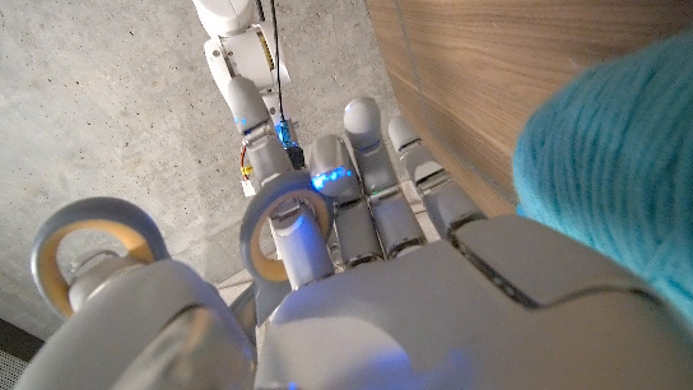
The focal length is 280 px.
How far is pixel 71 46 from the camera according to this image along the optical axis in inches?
23.82

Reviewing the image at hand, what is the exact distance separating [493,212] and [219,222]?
0.79 m

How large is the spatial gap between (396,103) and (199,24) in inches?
21.35

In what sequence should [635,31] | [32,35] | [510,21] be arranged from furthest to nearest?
1. [32,35]
2. [510,21]
3. [635,31]

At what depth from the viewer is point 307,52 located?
0.72m

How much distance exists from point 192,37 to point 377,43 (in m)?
0.46

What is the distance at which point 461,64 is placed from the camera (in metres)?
0.39

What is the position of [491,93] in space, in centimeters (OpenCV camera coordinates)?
(17.3, -11.3, 35.7)

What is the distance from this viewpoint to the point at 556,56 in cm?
24.4

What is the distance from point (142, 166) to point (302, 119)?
0.48 meters

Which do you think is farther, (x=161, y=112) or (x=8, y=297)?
(x=8, y=297)

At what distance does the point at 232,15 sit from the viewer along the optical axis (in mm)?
279

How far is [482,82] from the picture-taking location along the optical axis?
0.36 meters

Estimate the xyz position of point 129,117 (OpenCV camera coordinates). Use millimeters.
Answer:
(-578, -189, 705)

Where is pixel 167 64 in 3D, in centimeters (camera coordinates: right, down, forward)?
(-44.4, -29.7, 66.3)

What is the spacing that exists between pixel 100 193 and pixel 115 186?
0.05 meters

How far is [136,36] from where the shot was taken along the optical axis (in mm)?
622

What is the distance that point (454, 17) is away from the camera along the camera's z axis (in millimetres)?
353

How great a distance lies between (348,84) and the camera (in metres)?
0.78

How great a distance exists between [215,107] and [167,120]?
135 mm

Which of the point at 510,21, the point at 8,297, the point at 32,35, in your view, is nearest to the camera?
the point at 510,21

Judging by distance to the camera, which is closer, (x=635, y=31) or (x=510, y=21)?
(x=635, y=31)

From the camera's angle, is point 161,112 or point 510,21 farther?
point 161,112
